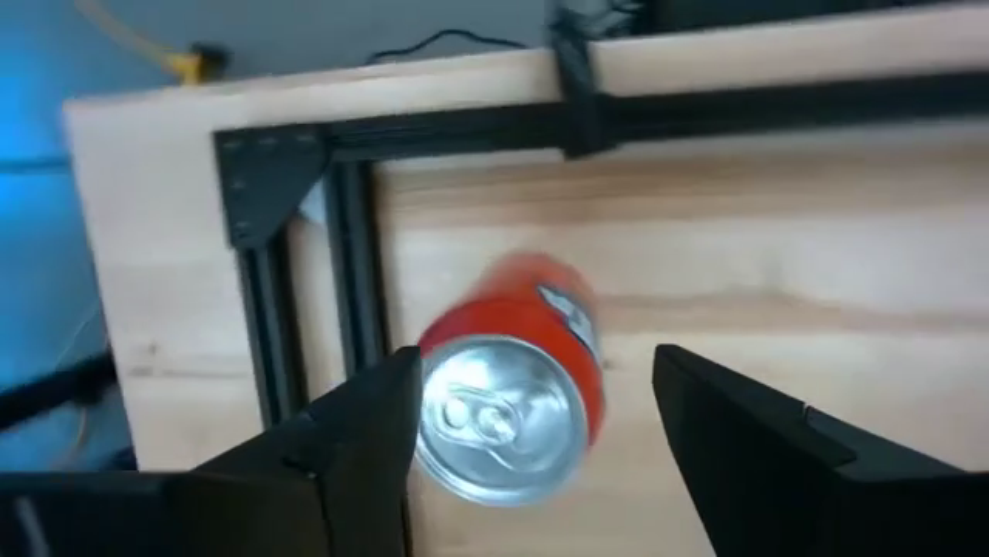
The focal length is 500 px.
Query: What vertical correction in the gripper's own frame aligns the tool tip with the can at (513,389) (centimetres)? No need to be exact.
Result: Down by 2 centimetres.
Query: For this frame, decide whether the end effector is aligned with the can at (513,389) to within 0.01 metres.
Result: No.
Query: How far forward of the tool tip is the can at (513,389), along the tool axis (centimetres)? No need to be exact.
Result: Approximately 3 centimetres.
